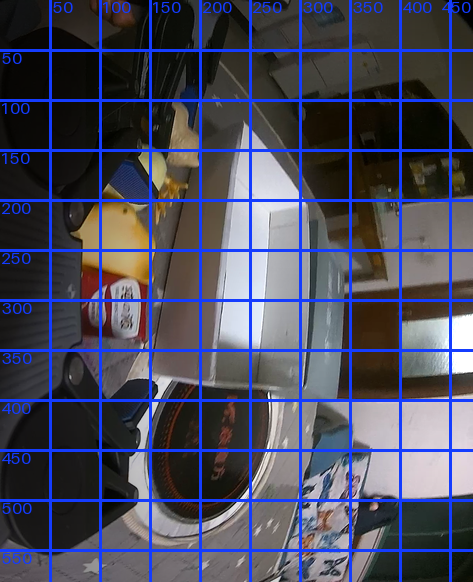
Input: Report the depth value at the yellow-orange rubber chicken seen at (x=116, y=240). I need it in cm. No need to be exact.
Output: 16 cm or so.
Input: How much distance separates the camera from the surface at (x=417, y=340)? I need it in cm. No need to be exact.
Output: 174 cm from the camera.
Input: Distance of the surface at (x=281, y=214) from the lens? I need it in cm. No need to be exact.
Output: That's 40 cm.
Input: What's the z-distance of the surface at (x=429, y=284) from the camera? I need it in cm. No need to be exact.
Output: It's about 160 cm away.
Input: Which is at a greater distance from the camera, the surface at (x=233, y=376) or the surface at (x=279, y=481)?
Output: The surface at (x=279, y=481) is more distant.
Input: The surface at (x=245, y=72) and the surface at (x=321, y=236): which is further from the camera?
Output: The surface at (x=245, y=72) is farther.
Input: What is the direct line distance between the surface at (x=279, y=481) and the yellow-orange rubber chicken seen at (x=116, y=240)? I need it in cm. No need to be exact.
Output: That's roughly 46 cm.
